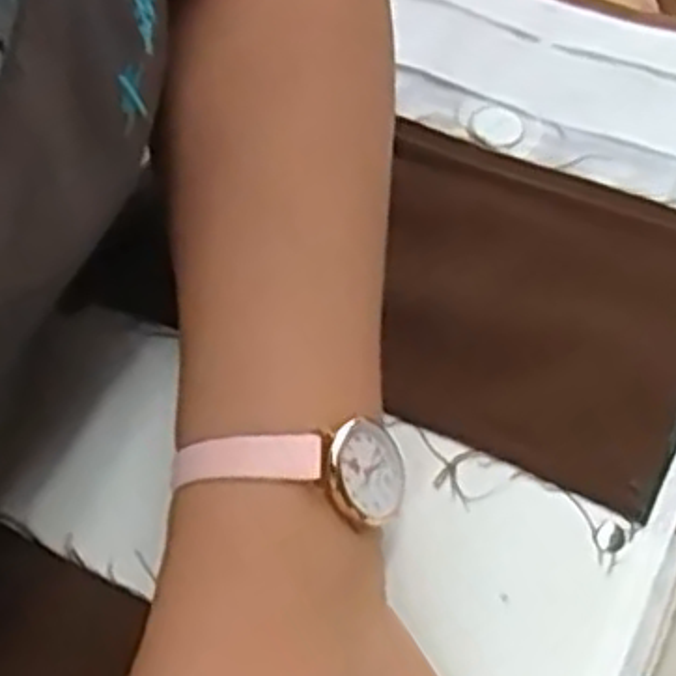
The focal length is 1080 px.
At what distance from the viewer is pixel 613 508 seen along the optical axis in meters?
0.335

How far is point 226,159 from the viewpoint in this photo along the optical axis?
1.011ft

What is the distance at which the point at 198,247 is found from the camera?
12.37 inches

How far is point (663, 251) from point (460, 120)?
97 mm

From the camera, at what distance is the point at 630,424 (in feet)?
1.154

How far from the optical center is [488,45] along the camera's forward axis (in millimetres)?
446

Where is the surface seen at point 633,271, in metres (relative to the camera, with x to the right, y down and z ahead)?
(0.107, -0.024, 0.390)

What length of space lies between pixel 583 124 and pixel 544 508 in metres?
0.168

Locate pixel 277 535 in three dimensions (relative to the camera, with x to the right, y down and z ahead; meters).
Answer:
(-0.016, 0.051, 0.284)

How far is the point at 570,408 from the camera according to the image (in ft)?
1.171

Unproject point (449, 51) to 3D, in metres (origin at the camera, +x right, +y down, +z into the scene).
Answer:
(0.046, -0.118, 0.445)

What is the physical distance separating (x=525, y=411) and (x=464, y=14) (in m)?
0.188

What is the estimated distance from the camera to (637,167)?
1.355 ft

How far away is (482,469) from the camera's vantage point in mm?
343

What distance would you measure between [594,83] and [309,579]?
251 mm

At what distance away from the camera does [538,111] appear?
431 mm

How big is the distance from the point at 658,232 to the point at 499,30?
0.381 feet
